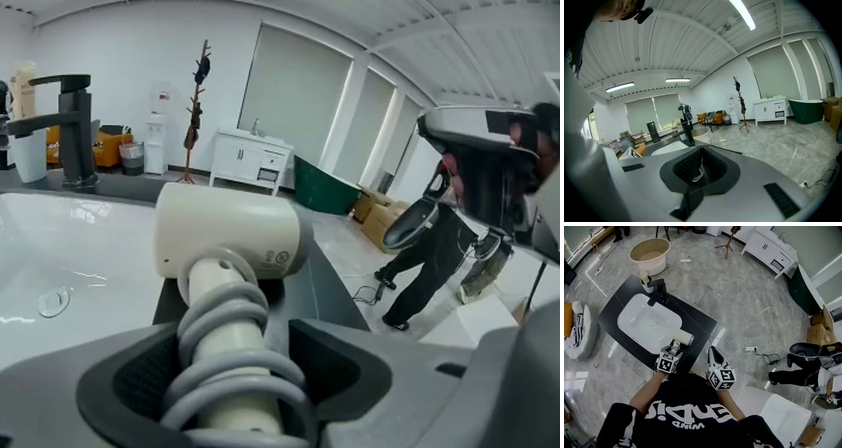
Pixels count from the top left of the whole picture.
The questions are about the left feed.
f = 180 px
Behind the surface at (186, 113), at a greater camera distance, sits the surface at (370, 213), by 0.56 meters.
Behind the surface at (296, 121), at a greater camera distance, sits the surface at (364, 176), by 0.86 meters.
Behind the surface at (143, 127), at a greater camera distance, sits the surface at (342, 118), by 0.93 meters.
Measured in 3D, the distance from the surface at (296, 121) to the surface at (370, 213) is 1.93 meters.
